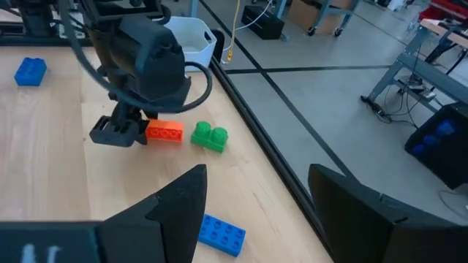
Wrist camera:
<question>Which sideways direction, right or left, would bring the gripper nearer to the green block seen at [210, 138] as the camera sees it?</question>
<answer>left</answer>
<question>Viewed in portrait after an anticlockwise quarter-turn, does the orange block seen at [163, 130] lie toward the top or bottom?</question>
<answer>bottom</answer>
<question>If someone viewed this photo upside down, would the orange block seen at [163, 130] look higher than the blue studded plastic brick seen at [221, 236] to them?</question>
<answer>no</answer>
